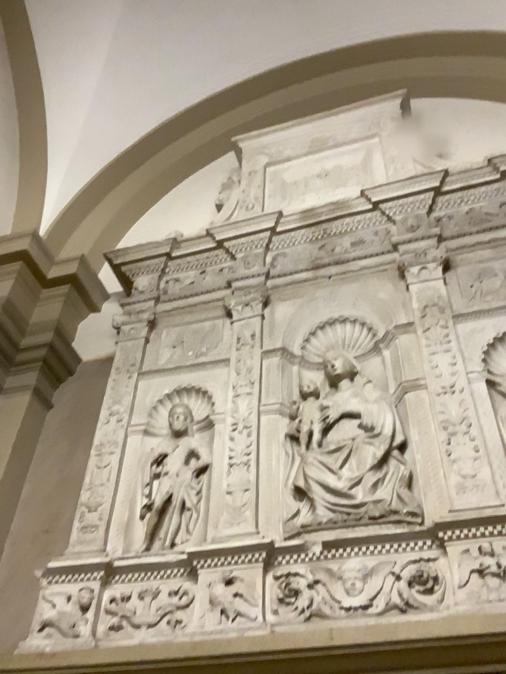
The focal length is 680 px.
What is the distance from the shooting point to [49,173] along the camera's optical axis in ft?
13.3

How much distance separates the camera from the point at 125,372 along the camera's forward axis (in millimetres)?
3032

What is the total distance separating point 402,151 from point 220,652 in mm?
2663

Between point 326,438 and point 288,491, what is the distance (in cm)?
24

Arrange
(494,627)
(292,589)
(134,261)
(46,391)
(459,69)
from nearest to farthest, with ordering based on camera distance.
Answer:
(494,627)
(292,589)
(46,391)
(134,261)
(459,69)

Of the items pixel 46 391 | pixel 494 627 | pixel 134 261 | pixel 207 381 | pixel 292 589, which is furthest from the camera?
pixel 134 261

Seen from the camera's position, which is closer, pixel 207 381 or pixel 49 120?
pixel 207 381

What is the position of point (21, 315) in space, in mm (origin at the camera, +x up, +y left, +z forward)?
(107, 1158, 3371)

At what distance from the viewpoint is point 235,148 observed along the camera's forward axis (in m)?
4.10

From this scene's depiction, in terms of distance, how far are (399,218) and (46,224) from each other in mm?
2056

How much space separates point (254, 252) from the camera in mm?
3352

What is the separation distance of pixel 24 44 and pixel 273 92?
1588 millimetres

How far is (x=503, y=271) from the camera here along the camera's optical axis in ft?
9.25

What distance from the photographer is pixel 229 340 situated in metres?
3.01

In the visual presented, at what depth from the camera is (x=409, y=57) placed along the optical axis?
4.18 metres

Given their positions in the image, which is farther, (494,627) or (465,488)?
(465,488)

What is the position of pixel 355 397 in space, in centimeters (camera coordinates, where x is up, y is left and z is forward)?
(-23, -39, 258)

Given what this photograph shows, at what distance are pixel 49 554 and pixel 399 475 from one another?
139 centimetres

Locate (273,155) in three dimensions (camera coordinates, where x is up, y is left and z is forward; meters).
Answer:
(1.04, -0.12, 3.86)

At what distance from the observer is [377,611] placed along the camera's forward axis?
1.94 m

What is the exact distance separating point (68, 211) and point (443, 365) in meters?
2.52

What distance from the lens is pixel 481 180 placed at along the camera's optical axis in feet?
10.4

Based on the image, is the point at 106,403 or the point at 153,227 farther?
the point at 153,227
